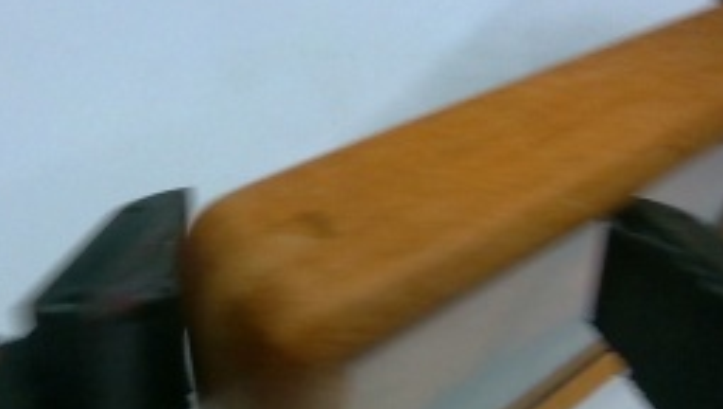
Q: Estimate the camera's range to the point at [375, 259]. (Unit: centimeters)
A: 6 centimeters.
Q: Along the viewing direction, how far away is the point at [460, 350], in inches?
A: 3 inches.
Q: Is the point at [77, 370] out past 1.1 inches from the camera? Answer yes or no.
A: Yes.
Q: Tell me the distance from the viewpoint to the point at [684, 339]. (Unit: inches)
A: 3 inches.
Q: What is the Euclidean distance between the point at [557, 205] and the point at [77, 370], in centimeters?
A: 6 centimeters.
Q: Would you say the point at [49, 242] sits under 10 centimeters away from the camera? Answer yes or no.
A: No.
